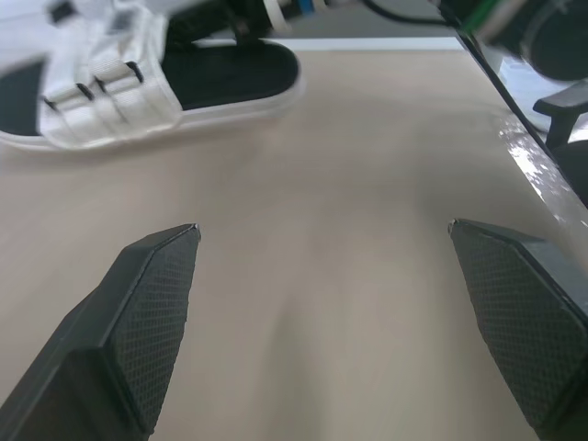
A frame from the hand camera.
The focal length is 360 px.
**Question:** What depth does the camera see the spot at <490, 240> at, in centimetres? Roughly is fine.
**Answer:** 8 centimetres

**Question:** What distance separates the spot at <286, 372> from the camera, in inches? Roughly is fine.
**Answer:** 6 inches

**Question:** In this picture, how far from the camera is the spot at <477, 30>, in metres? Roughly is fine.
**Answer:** 0.28 metres

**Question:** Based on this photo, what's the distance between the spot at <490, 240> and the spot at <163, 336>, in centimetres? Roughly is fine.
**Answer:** 7 centimetres

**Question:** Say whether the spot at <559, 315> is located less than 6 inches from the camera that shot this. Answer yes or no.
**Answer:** Yes

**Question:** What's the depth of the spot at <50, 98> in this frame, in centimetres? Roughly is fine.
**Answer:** 26 centimetres

